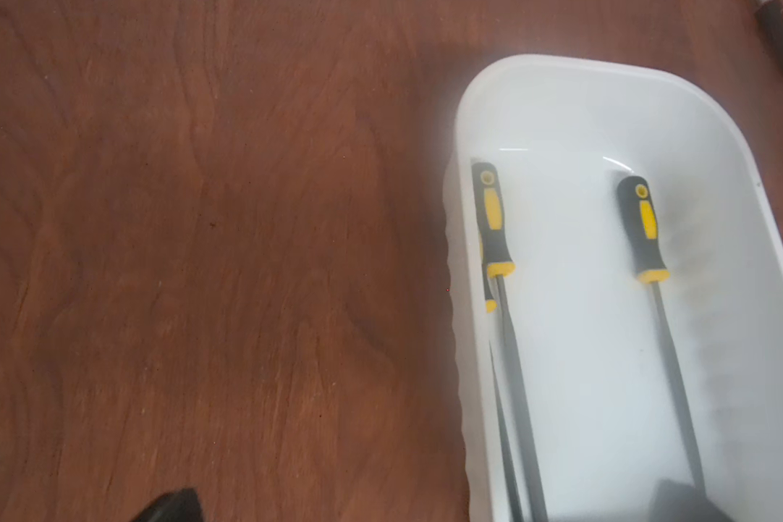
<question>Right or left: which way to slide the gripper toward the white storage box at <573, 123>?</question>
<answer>The answer is right.</answer>
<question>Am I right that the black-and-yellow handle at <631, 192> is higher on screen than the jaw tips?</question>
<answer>Yes.</answer>
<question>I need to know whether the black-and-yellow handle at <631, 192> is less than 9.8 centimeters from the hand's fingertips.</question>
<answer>No</answer>
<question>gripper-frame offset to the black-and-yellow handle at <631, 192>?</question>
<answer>You'd move 12.1 centimeters right, 3.3 centimeters down and 21.1 centimeters forward.</answer>
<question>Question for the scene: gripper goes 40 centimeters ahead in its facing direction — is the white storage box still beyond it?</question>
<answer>No</answer>
